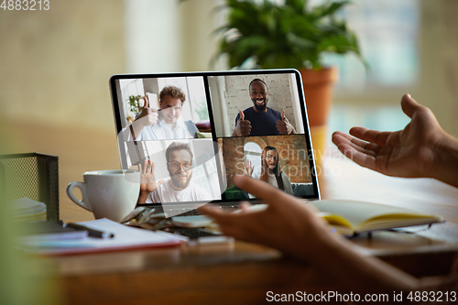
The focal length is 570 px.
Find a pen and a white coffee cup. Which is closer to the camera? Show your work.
Pen: at (91, 231), depth ≈ 79.5 cm
White coffee cup: at (107, 192), depth ≈ 92.9 cm
Comparison: 79.5 < 92.9
Answer: pen
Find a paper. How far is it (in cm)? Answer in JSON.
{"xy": [105, 244], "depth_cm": 76.1}
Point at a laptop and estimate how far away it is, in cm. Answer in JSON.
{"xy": [214, 135], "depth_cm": 103.7}
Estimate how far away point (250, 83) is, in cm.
106.9
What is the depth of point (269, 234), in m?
0.73
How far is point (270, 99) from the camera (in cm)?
106.1
